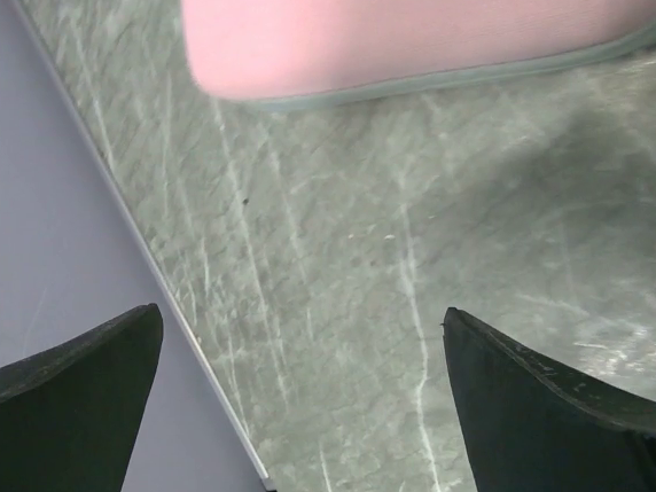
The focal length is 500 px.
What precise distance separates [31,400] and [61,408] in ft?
0.04

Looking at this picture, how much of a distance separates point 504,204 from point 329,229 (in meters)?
0.09

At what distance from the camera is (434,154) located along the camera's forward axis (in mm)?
207

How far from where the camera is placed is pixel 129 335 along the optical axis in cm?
12.3

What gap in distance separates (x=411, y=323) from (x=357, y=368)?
0.155ft

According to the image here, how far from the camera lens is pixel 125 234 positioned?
413 mm

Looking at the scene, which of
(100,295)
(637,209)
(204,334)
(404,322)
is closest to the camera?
(637,209)

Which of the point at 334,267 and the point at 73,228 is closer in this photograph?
the point at 334,267

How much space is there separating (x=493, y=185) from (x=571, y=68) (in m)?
0.05

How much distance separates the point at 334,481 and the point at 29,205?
0.992ft

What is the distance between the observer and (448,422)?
0.24 meters

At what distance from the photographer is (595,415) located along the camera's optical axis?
7.0 cm

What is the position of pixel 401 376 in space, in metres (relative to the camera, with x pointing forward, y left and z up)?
(0.248, -0.037, -0.066)

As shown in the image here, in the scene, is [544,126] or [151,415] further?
[151,415]

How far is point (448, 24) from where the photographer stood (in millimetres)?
128

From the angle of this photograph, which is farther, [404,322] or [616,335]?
[404,322]

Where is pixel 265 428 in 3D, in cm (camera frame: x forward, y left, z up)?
(33.1, 4.2, -12.3)

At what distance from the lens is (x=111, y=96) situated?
1.109 feet

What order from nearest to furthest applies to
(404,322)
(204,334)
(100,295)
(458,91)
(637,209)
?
(637,209), (458,91), (404,322), (204,334), (100,295)

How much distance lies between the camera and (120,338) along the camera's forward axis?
11.7 cm

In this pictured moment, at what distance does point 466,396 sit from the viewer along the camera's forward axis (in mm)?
125

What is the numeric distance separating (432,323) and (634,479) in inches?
6.73

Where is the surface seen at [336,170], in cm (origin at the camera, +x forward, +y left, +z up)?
(24.0, -0.4, 3.6)
